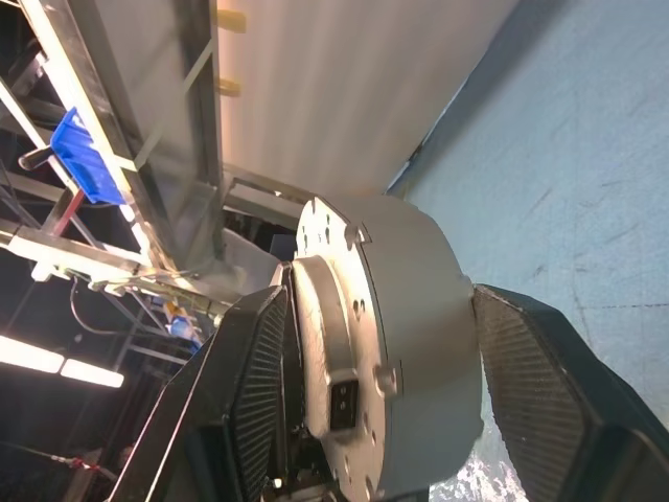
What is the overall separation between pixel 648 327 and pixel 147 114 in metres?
0.52

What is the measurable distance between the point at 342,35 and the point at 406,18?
0.362ft

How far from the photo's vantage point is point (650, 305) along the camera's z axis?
8.26 inches

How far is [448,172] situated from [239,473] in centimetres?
59.2

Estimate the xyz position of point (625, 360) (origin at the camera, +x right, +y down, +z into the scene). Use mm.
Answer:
(154, 56, 214)

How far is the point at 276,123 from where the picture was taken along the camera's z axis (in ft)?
2.96

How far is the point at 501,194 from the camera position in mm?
412

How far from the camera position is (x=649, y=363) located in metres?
0.20

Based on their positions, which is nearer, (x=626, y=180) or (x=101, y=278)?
(x=626, y=180)

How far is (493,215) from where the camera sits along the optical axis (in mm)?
413

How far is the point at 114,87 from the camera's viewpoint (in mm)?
405

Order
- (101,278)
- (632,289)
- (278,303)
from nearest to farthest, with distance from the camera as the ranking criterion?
(278,303)
(632,289)
(101,278)

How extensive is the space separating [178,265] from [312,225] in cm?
76.3

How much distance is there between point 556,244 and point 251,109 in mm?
734

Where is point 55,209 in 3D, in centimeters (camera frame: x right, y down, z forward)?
(-56.4, -8.7, 83.7)

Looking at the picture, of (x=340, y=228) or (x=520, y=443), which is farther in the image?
(x=340, y=228)

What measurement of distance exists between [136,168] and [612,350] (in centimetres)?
49.7

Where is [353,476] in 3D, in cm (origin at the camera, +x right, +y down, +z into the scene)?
(0.6, 5.8, 10.6)

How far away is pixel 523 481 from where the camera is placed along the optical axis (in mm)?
78

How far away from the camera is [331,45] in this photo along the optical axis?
694 millimetres

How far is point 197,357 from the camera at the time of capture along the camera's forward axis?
7.2 cm

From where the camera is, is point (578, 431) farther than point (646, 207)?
No

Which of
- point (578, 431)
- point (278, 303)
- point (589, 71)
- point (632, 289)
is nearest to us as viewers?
point (578, 431)
